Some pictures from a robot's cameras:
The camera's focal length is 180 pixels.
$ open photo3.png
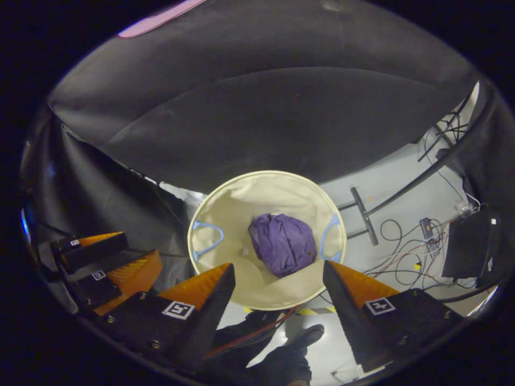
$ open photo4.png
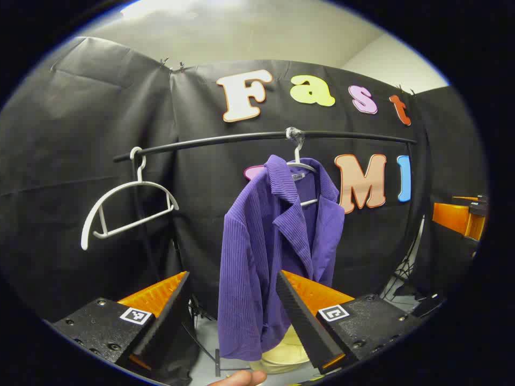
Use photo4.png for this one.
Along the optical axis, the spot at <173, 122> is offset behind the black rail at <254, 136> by 29.7 cm.
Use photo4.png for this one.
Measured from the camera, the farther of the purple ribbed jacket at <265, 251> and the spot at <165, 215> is the spot at <165, 215>.
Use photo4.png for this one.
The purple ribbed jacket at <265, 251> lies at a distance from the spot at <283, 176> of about 13.5 cm.
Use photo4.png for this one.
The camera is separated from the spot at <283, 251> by 26.5 cm.
